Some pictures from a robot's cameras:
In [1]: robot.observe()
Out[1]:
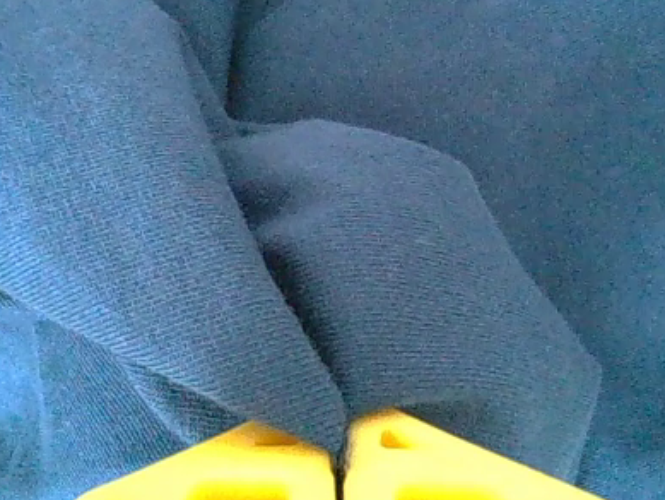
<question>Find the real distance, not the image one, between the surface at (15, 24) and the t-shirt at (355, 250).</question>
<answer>around 0.064 metres</answer>
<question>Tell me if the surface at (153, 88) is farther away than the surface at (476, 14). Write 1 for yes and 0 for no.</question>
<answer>0</answer>
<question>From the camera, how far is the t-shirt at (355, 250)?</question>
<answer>around 0.098 metres</answer>
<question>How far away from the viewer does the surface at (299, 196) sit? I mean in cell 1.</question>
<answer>around 0.107 metres</answer>
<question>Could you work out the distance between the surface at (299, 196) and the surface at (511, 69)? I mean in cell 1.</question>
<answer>around 0.069 metres</answer>
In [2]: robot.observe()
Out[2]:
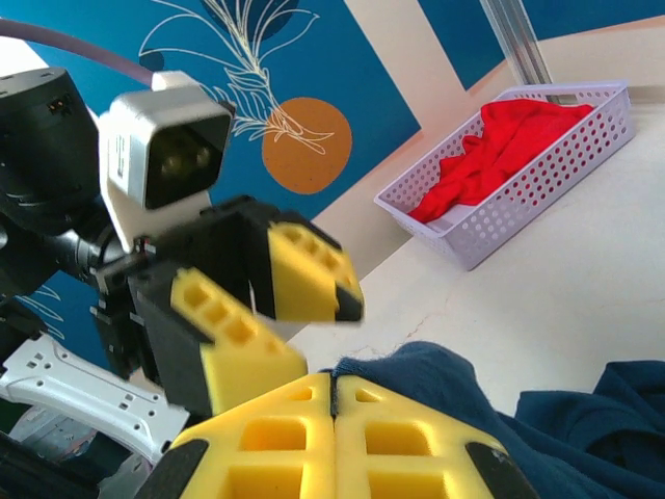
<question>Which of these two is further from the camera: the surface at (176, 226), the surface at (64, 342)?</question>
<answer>the surface at (64, 342)</answer>
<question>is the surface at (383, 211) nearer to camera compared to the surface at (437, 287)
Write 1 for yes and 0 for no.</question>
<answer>0</answer>
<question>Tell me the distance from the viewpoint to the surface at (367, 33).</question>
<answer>around 0.672 metres</answer>
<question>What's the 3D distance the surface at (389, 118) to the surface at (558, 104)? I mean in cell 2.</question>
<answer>around 0.276 metres</answer>
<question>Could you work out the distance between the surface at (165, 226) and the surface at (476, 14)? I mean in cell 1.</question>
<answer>around 0.094 metres</answer>
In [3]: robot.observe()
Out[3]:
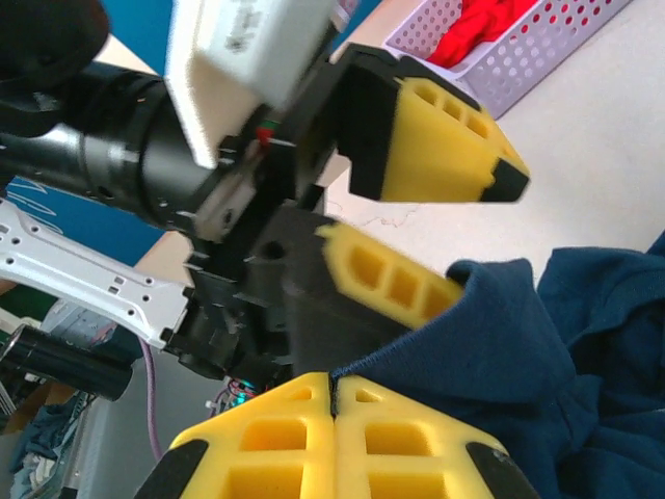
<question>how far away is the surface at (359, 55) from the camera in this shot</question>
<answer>around 0.155 metres</answer>
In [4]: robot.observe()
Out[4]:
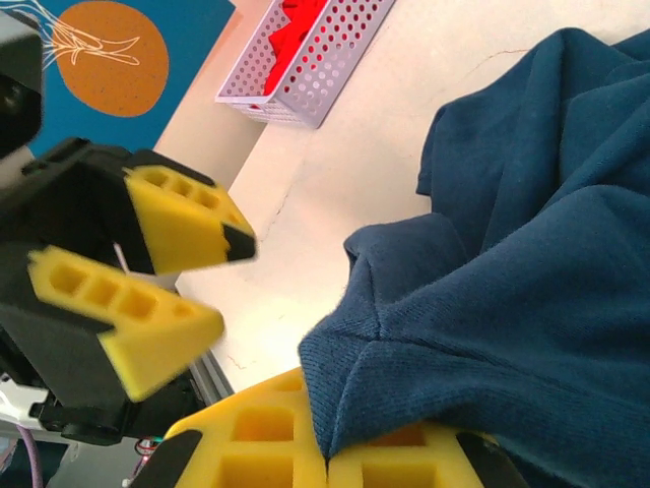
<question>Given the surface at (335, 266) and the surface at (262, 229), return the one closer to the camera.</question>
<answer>the surface at (335, 266)</answer>
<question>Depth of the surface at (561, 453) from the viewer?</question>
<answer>around 0.067 metres</answer>
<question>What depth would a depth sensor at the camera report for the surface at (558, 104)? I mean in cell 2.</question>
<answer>around 0.660 metres</answer>
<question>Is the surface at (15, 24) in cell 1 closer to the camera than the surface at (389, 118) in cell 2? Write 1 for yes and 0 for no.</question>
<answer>1</answer>
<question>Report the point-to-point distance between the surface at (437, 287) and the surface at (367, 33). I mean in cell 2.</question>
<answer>around 0.429 metres</answer>
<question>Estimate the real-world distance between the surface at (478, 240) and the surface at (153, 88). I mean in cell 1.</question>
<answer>around 0.057 metres</answer>
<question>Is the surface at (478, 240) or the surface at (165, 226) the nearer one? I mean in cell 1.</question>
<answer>the surface at (165, 226)</answer>
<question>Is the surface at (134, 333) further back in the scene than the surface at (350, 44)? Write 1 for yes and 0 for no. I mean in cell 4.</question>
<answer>0</answer>
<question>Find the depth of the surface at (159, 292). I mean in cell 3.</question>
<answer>around 0.404 metres</answer>
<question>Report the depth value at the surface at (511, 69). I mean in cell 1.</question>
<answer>around 0.148 metres</answer>
